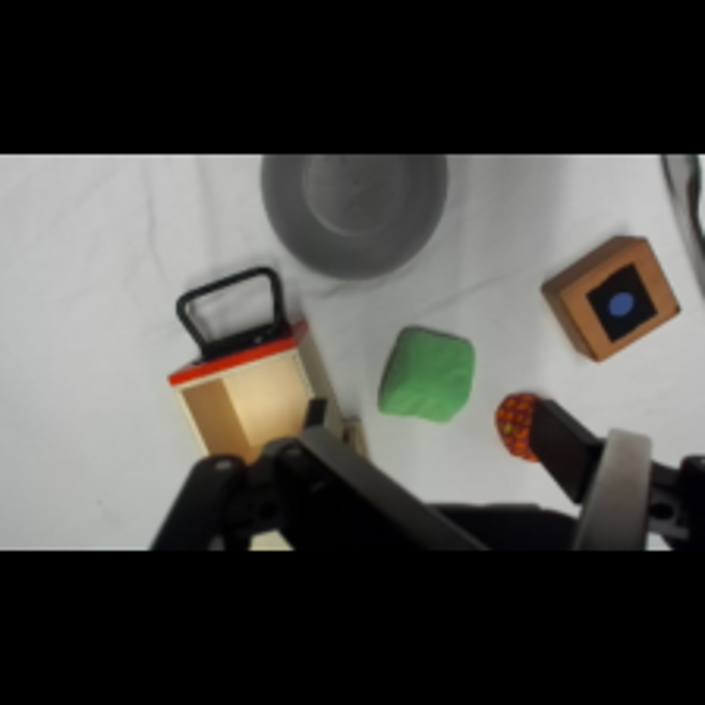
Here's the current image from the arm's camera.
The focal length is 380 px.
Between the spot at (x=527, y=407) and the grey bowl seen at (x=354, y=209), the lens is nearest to the grey bowl seen at (x=354, y=209).
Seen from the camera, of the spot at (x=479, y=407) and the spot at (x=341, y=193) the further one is the spot at (x=479, y=407).
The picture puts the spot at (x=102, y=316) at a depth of 15.5 in.
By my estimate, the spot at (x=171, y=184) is 14.0 in from the camera.
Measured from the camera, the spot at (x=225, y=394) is 16.2 in away.
